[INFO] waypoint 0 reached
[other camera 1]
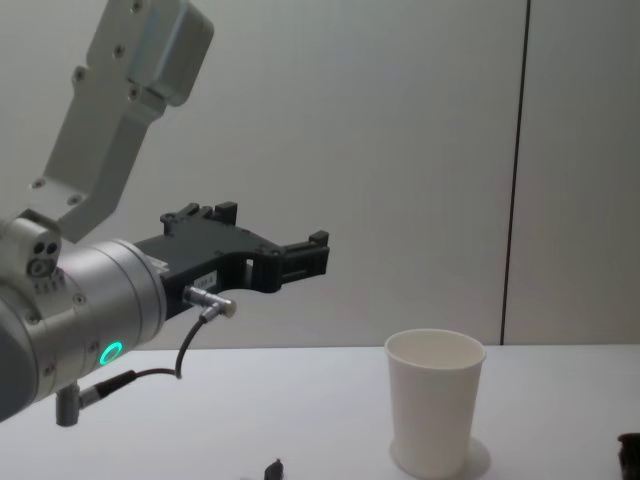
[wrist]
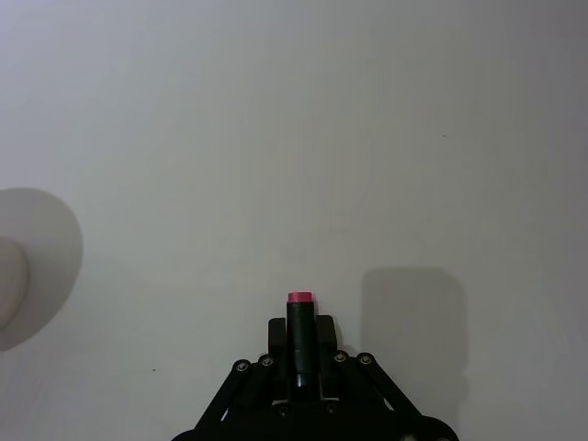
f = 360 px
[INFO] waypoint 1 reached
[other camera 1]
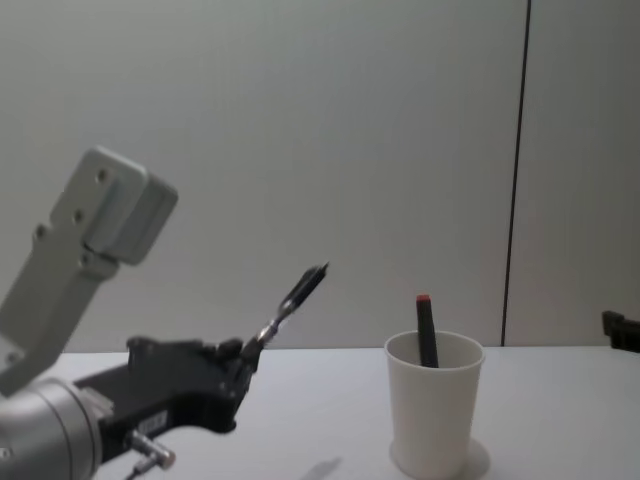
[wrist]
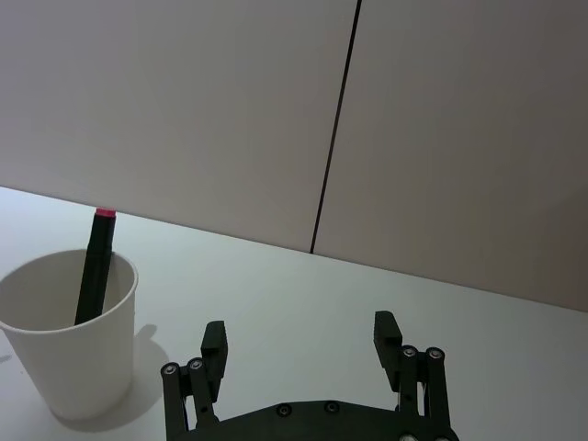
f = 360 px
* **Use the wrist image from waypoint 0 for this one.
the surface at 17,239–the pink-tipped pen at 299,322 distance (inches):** 6.2
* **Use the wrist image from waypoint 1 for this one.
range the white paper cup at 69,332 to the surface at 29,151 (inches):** 18.4
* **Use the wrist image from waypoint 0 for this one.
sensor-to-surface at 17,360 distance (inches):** 7.1
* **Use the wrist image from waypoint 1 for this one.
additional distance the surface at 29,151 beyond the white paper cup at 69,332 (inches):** 12.9
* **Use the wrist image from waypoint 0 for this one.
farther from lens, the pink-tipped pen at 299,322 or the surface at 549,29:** surface at 549,29
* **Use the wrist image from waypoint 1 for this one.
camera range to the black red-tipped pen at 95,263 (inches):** 12.1
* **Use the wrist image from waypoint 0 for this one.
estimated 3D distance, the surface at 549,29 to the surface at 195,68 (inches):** 8.3
